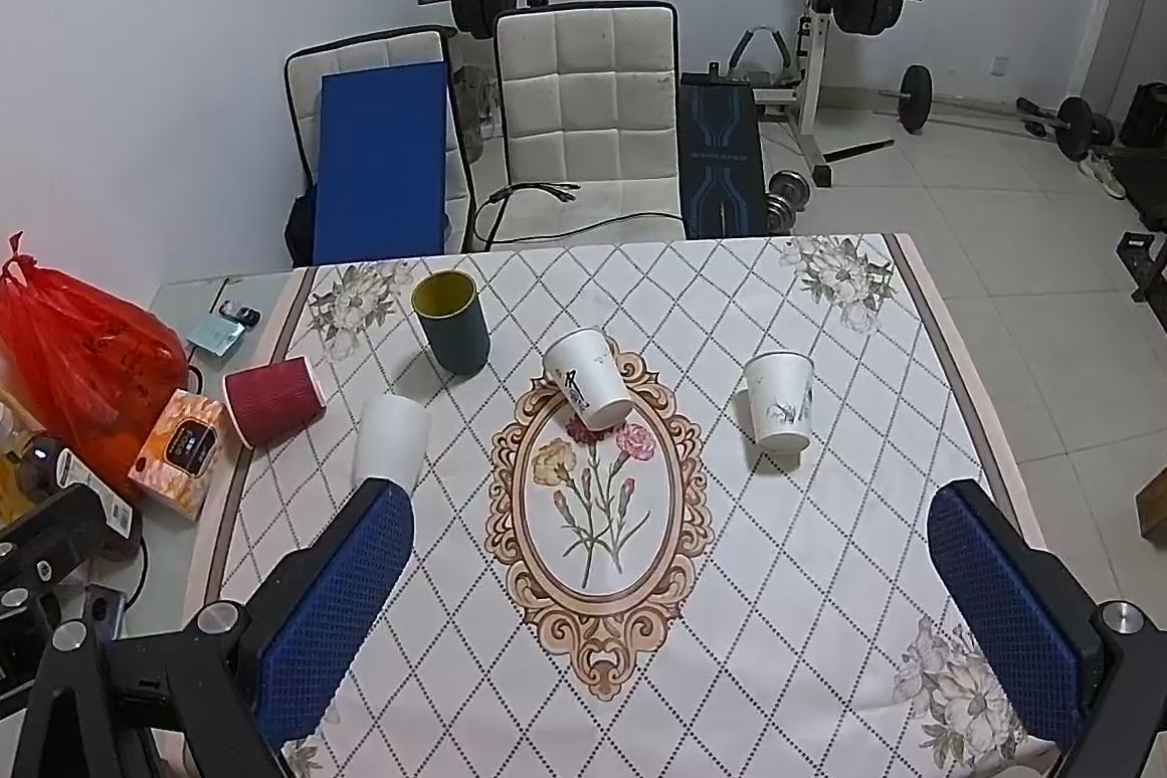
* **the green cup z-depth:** 612 millimetres
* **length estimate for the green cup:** 125 millimetres
